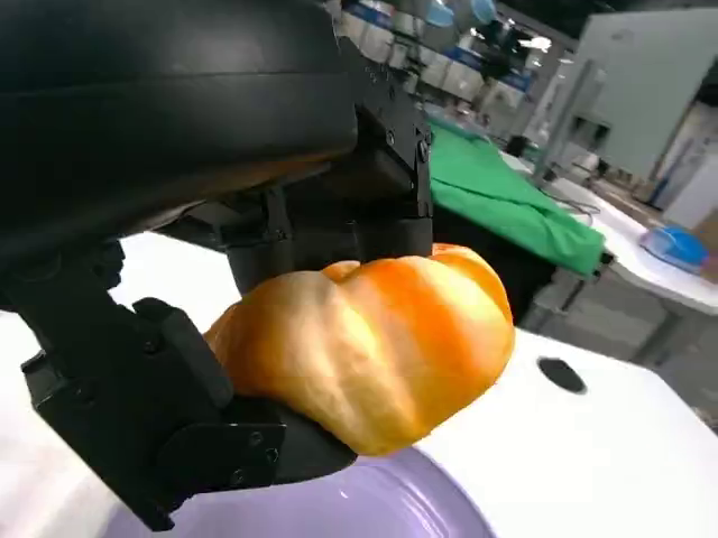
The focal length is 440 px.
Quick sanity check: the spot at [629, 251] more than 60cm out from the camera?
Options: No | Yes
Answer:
Yes
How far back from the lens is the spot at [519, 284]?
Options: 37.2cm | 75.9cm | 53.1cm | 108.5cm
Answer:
75.9cm
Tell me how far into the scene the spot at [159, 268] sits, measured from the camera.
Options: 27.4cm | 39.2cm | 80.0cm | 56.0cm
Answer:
39.2cm
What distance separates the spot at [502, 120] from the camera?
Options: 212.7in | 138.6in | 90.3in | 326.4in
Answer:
212.7in
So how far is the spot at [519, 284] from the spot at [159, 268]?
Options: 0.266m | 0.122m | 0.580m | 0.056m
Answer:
0.580m
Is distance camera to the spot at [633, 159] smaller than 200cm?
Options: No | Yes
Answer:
Yes
